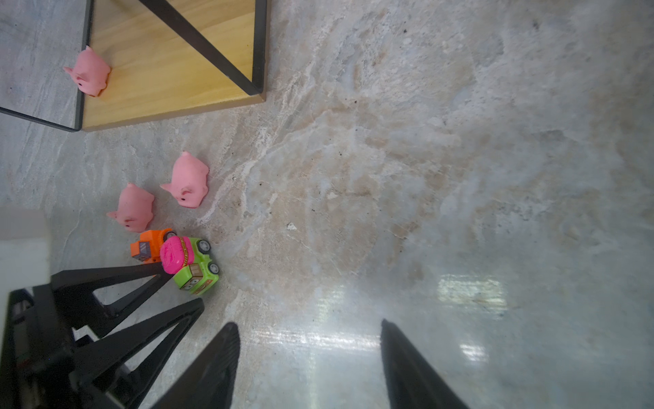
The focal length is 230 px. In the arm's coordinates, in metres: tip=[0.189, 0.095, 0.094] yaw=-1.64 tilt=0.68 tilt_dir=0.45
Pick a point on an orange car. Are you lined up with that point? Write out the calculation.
Orange car: at (146, 247)
Spot straight below the gripper: (349, 287)
Offset right in the picture ≈ -0.189 m
Offset up in the picture ≈ 0.026 m
Picture right, in the arm's axes = (cos(yaw), sin(yaw)) = (cos(-1.64), sin(-1.64)) = (-0.069, -0.998)
Picture up, in the arm's axes = (-sin(yaw), cos(yaw)) = (0.998, -0.069)
Move = offset right * picture right + offset up * picture up = -0.189 * (-0.069, -0.998) + 0.026 * (0.998, -0.069) = (0.039, 0.187) m
Target = tip + move = (0.189, 0.095) + (0.039, 0.187) = (0.228, 0.282) m
Length of the move = sqrt(0.039^2 + 0.187^2) = 0.191 m
Lined up (within 0.02 m)? 0.191 >= 0.02, so no
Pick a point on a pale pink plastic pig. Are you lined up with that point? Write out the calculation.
Pale pink plastic pig: at (89, 73)
Spot straight below the gripper: (349, 287)
Offset right in the picture ≈ -0.300 m
Offset up in the picture ≈ 0.218 m
Picture right, in the arm's axes = (cos(yaw), sin(yaw)) = (cos(-1.64), sin(-1.64)) = (-0.069, -0.998)
Picture up, in the arm's axes = (-sin(yaw), cos(yaw)) = (0.998, -0.069)
Move = offset right * picture right + offset up * picture up = -0.300 * (-0.069, -0.998) + 0.218 * (0.998, -0.069) = (0.238, 0.284) m
Target = tip + move = (0.189, 0.095) + (0.238, 0.284) = (0.427, 0.379) m
Length of the move = sqrt(0.238^2 + 0.284^2) = 0.371 m
Lined up (within 0.02 m)? 0.371 >= 0.02, so no
